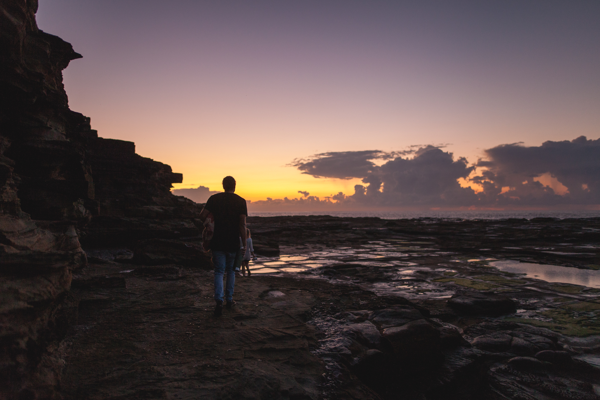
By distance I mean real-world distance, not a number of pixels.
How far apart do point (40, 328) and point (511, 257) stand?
17564 millimetres

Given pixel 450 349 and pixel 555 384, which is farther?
pixel 450 349

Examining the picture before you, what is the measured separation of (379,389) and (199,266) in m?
7.30

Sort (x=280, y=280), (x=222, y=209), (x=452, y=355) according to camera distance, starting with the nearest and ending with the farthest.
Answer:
(x=452, y=355)
(x=222, y=209)
(x=280, y=280)

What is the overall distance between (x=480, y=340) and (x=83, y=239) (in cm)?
1550

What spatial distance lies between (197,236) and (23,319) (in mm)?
15486

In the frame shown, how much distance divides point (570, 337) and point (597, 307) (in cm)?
251

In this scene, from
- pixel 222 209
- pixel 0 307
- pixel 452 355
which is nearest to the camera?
pixel 0 307

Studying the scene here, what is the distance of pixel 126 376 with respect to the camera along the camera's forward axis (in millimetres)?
2982

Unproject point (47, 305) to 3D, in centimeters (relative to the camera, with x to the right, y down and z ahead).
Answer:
(-225, 94, 272)

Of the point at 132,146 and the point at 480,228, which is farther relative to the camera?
the point at 480,228

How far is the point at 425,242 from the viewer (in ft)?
74.7

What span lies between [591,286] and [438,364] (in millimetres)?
7897

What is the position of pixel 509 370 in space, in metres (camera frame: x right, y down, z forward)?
(2.82, 2.30, 4.14)

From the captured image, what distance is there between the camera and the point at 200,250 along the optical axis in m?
10.1

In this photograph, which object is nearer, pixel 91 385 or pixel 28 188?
pixel 91 385

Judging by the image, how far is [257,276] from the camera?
9984mm

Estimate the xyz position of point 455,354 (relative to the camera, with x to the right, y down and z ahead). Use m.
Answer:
(2.27, 2.27, 4.49)

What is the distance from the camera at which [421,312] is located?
5.75m

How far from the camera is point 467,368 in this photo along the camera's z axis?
415 cm

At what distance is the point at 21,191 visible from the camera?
381 centimetres

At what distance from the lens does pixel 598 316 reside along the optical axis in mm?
6117

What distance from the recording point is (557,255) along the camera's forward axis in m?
14.9
